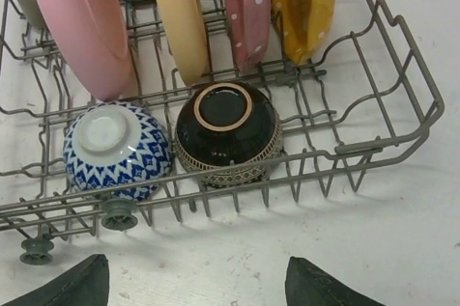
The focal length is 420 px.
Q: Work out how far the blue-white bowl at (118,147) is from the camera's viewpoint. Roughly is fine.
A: 40 centimetres from the camera.
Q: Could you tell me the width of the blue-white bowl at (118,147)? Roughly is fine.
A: The blue-white bowl at (118,147): about 10 centimetres.
